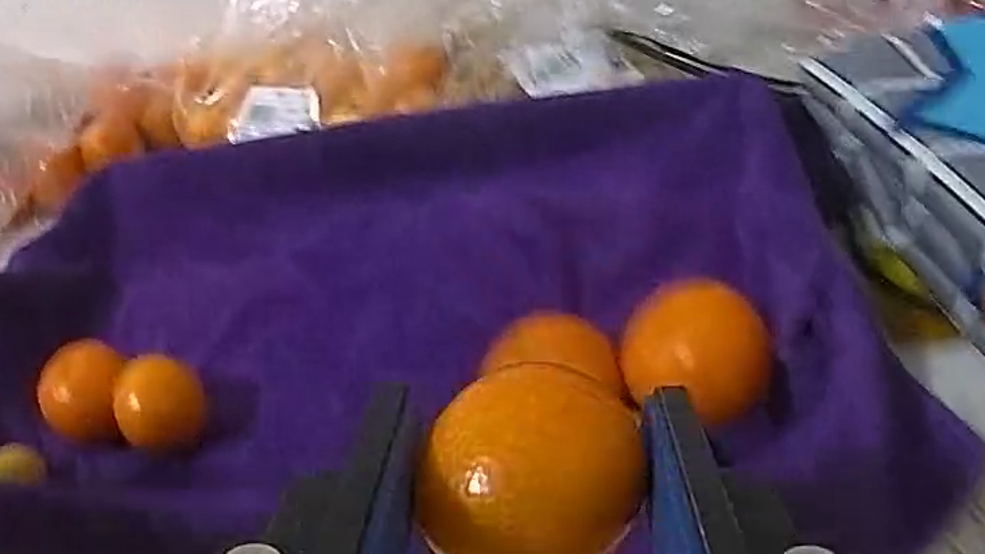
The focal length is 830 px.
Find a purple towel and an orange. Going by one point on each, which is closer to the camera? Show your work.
Purple towel: pixel (309, 270), depth ≈ 34.3 cm
Orange: pixel (698, 337), depth ≈ 22.2 cm
Comparison: 22.2 < 34.3
Closer to the camera: orange
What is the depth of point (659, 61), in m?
0.374
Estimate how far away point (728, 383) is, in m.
0.218
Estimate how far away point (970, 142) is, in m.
0.250
